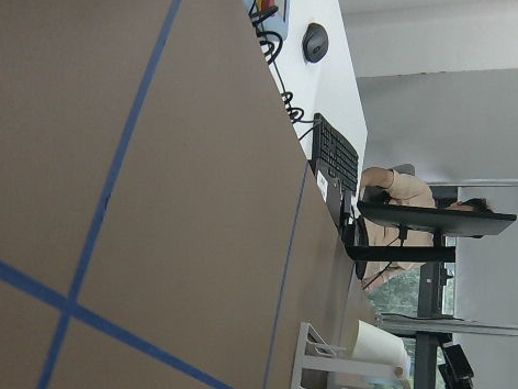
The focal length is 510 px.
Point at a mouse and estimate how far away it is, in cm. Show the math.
Position in the image: (315, 42)
Edges: (314, 23), (314, 62)
Apparent size = 62 - 23 = 39 px
Actual size ≈ 8.2 cm
Distance = focal length × actual size / apparent size = 510 × 8.2 / 39 = 107.2 cm
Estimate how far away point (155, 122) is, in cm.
43.6
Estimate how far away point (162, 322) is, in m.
0.460
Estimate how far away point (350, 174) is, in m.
1.525
